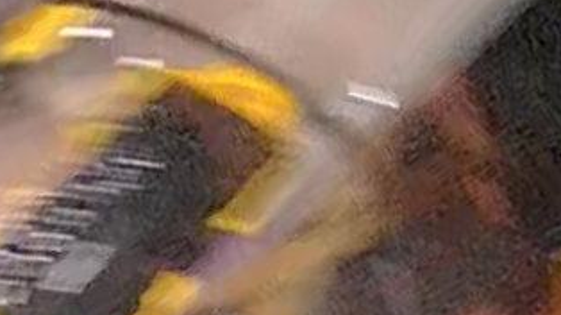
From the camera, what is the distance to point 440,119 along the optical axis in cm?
123.2

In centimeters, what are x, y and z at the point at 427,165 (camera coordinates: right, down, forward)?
(18.1, 1.0, 125.4)

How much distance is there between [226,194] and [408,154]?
2.307 ft

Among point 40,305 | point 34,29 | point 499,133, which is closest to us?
point 40,305

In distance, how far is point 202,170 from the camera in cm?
57.4

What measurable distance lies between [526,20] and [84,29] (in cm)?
69.3

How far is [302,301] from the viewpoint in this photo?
1.25 metres

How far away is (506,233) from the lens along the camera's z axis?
4.128 feet

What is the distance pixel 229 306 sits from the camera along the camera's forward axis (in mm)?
1222

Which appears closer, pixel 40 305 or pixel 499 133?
pixel 40 305

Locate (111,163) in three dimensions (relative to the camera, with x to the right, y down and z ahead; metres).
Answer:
(-0.095, 0.004, 0.570)

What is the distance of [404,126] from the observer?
123.1 cm

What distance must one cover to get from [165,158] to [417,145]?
713 millimetres

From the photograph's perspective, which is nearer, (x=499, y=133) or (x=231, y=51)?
(x=231, y=51)

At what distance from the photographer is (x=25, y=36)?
61.2 centimetres

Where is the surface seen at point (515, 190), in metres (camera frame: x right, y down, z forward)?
(0.286, 0.041, 1.244)

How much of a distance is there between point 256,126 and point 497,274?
0.75m

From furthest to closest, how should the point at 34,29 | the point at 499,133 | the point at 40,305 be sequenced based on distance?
1. the point at 499,133
2. the point at 34,29
3. the point at 40,305

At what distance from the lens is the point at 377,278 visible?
127.1 centimetres

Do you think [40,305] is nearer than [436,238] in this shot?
Yes

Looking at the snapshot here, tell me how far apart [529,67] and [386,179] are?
0.690 ft

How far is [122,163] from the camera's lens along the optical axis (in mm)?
571

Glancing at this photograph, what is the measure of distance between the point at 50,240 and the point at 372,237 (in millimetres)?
754
